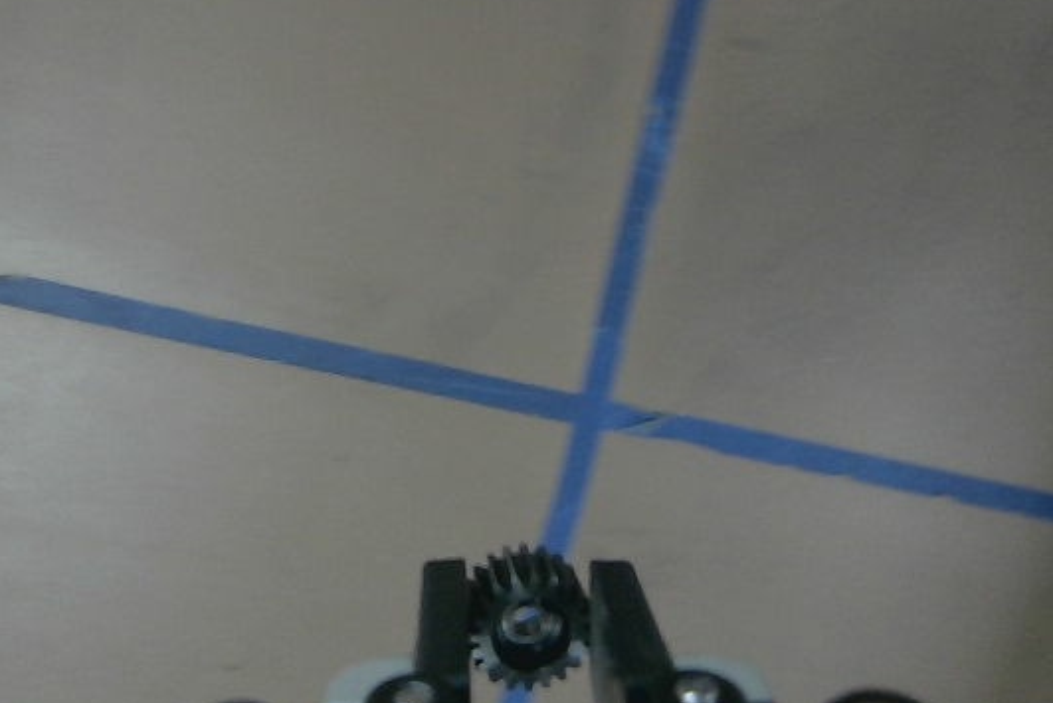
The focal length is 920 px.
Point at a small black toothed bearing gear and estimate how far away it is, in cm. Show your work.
Pixel: (527, 595)
Opposite edges: (528, 688), (532, 551)
Apparent size = sqrt((532 - 528)^2 + (688 - 551)^2) = 137 px
Actual size: about 2.3 cm
Distance = focal length * actual size / apparent size = 920 * 2.3 / 137 = 15.4 cm
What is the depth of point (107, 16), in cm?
25.7
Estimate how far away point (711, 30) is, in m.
0.27
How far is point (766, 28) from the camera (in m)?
0.27
